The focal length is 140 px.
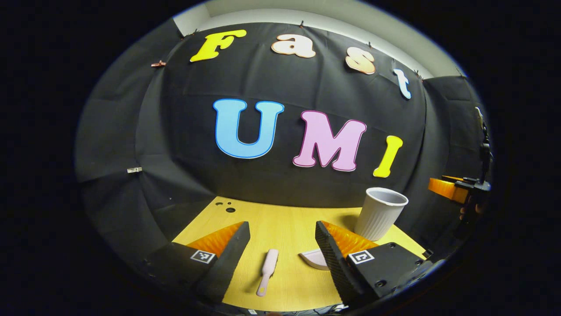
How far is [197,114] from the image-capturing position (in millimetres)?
551

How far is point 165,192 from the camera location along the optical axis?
0.534m

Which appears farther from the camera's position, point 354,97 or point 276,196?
point 276,196

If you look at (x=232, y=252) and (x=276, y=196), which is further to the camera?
(x=276, y=196)

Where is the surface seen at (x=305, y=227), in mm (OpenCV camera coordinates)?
(119, 359, 593)

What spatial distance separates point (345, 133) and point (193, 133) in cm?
73.5

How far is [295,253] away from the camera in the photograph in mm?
409

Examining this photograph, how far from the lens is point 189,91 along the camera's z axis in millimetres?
500

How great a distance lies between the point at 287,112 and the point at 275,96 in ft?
0.315

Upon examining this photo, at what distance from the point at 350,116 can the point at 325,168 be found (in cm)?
31.3

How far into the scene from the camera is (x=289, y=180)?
0.688m

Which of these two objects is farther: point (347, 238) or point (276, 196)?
point (276, 196)

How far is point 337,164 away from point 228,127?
55.2 cm

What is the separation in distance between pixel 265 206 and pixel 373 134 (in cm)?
73.8

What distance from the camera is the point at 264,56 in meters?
0.463

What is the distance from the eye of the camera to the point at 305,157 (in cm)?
63.9

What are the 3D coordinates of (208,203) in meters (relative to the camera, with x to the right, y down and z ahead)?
(-0.413, 0.282, 0.697)

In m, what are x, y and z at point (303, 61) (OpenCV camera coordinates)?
(0.106, -0.504, 0.472)

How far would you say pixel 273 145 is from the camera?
62.4cm

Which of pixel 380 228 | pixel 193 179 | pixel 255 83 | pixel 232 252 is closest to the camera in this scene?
pixel 232 252

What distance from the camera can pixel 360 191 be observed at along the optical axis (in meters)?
0.704

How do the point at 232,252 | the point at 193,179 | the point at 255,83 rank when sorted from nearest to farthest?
the point at 232,252
the point at 255,83
the point at 193,179

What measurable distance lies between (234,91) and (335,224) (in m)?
0.866
